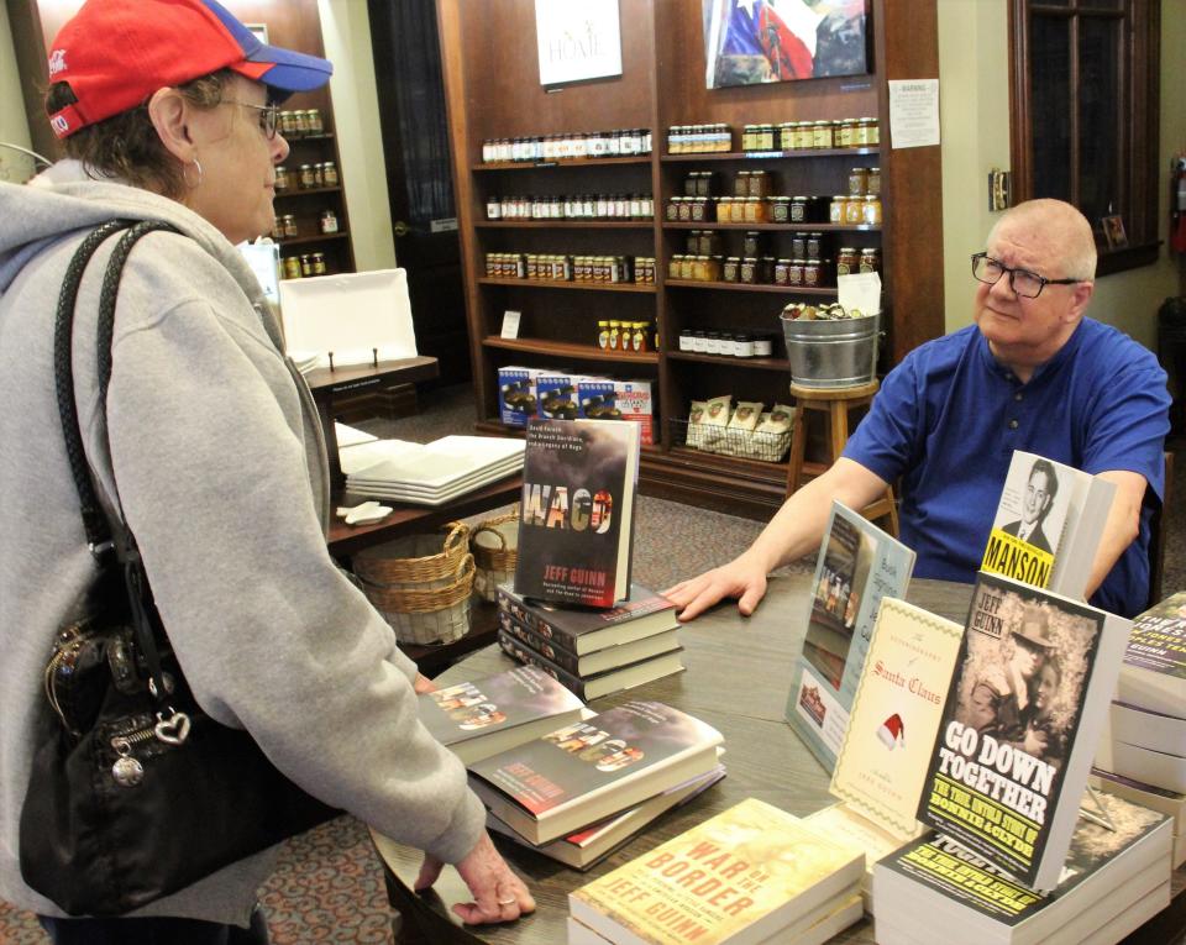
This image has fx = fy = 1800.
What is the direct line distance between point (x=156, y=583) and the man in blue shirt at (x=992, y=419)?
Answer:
~1.26 m
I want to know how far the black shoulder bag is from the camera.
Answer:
~1.54 m
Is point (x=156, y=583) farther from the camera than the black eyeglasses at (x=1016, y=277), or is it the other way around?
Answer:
the black eyeglasses at (x=1016, y=277)
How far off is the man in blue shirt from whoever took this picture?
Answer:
~2.37 m
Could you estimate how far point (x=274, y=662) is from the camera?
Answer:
~1.50 m
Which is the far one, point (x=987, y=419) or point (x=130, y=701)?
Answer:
point (x=987, y=419)
